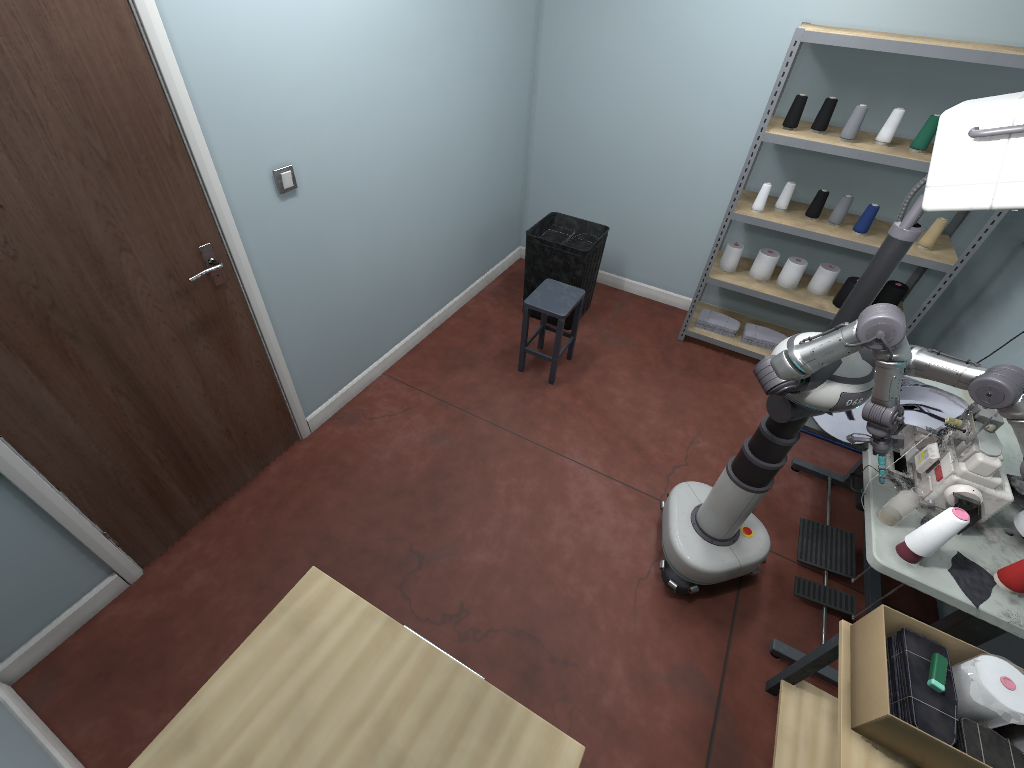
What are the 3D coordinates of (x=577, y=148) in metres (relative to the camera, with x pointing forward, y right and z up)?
(3.143, 0.447, 1.608)

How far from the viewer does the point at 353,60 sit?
1.794 m

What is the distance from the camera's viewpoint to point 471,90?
2503mm

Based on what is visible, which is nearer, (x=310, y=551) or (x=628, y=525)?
(x=310, y=551)

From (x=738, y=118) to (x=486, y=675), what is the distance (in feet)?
10.016

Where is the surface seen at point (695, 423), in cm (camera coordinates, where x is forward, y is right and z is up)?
(257.9, 102.8, -22.1)

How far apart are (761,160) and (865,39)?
776mm

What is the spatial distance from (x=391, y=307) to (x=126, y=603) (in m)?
1.704

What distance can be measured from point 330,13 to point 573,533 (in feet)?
7.294

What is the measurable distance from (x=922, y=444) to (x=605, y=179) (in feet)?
8.084

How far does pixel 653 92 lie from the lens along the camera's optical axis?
274.3 cm

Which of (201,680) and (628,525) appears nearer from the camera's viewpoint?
(201,680)

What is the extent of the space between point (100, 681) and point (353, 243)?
187.3cm

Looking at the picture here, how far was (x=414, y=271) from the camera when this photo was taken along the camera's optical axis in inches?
104.54

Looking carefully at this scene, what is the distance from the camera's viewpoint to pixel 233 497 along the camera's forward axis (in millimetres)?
2069

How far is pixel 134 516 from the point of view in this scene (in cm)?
169.5

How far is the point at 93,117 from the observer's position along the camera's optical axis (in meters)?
1.188

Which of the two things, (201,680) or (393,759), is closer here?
(393,759)

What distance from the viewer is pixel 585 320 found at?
10.673 ft

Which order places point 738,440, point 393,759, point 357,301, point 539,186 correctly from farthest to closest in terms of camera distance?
point 539,186 > point 738,440 > point 357,301 > point 393,759

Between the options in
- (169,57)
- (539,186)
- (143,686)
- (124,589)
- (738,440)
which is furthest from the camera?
(539,186)

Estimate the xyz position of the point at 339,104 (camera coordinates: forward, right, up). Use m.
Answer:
(1.812, -0.679, 1.100)

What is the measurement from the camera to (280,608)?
0.900 metres
